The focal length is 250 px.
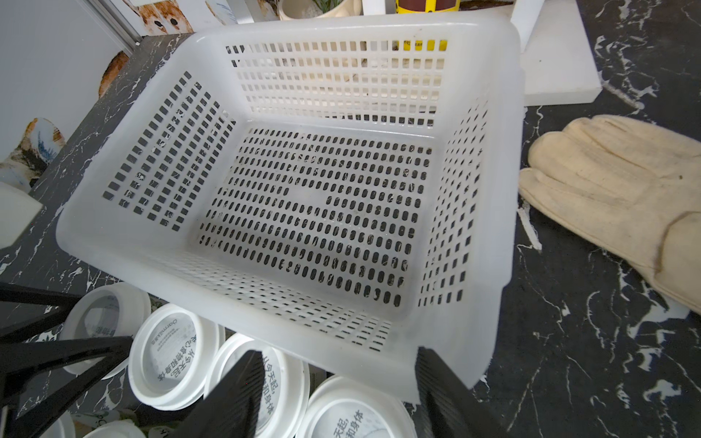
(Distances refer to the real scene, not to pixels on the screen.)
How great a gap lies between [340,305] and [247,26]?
29.6 centimetres

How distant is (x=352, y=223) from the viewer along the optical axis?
0.864 ft

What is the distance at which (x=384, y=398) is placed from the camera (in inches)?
5.65

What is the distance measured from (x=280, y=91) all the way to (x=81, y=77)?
1.880 feet

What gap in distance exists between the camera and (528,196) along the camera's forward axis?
8.73 inches

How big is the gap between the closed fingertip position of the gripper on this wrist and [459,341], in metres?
0.063

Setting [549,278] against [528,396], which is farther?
[549,278]

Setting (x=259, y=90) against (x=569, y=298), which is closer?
(x=569, y=298)

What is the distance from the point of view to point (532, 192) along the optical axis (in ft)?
0.722

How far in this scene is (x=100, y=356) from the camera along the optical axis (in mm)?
193

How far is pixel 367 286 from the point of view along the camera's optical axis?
0.238m

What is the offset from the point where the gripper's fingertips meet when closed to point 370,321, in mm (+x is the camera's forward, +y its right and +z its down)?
(102, 24, 24)

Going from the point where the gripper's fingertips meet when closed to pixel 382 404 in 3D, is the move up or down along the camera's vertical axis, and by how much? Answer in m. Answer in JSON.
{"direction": "down", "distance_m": 0.047}

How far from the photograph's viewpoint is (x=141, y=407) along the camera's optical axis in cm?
24.5

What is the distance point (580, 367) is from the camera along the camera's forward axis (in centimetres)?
18.4

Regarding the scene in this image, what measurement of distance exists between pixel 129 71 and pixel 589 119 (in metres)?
0.789

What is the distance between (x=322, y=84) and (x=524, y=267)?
0.882 feet

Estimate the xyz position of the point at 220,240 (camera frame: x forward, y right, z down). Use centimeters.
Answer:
(29.2, -14.1, 2.1)

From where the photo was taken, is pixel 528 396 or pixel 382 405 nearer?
pixel 382 405

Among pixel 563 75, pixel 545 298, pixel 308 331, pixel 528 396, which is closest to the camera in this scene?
pixel 308 331

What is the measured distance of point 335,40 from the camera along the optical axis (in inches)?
9.60

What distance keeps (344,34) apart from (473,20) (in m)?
0.112

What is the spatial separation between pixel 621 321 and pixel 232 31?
44.3cm

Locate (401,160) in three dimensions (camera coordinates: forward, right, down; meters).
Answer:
(0.285, 0.072, -0.066)

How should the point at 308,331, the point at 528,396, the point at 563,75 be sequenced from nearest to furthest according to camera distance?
the point at 308,331
the point at 528,396
the point at 563,75

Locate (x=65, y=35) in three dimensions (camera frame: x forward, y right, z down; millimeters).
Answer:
(515, -576, -367)

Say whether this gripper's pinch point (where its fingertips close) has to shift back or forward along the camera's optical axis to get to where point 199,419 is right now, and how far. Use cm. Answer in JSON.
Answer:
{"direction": "back", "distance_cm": 3.6}
